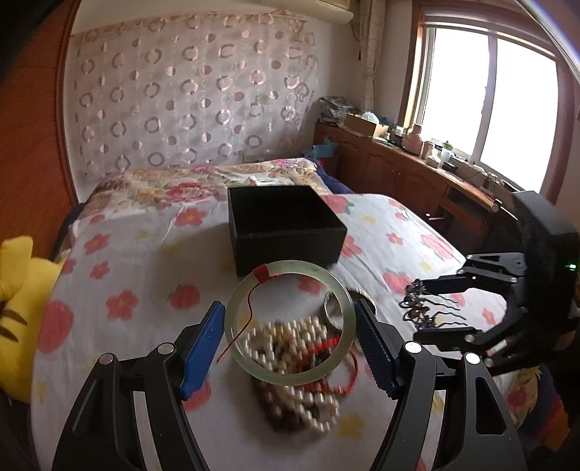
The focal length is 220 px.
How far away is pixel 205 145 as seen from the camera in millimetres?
1775

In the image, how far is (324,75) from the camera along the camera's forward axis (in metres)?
1.750

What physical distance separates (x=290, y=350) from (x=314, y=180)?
1167mm

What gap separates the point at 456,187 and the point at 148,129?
7.605 ft

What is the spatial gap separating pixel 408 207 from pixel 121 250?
5.146ft

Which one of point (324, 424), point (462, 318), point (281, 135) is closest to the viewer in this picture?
point (324, 424)

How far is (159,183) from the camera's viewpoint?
1.026 meters

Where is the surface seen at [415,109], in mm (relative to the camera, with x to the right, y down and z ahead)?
(1164, -1266, 1520)

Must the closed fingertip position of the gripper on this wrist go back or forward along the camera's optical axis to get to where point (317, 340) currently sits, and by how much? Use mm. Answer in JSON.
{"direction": "forward", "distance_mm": 42}

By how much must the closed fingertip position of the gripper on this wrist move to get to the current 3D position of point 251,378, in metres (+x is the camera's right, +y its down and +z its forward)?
(-0.032, 0.074, 0.029)

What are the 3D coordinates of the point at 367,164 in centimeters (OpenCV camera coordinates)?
(62.5, -65.8, 162.3)

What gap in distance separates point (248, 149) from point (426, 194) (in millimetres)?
1609

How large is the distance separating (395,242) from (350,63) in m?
2.439

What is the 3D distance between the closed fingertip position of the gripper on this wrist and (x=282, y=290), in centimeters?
11.3

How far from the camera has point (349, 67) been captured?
175.5 cm

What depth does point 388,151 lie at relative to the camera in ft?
4.648

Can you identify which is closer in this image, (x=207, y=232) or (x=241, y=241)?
(x=241, y=241)

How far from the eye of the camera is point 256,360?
0.160 meters

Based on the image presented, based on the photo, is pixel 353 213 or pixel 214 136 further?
pixel 214 136

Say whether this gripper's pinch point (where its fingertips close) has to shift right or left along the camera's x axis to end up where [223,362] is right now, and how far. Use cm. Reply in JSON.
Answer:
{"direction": "left", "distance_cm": 5.7}

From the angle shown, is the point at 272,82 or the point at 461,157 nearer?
the point at 461,157

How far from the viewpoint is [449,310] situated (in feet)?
0.772

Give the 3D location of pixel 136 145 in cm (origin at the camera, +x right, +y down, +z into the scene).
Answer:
(-132.8, -87.4, 145.1)

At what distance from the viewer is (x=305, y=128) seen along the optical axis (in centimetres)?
204.9

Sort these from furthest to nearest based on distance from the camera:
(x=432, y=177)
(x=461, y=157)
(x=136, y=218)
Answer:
(x=461, y=157) > (x=432, y=177) > (x=136, y=218)

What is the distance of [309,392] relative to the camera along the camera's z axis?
0.463 ft

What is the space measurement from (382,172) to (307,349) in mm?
1637
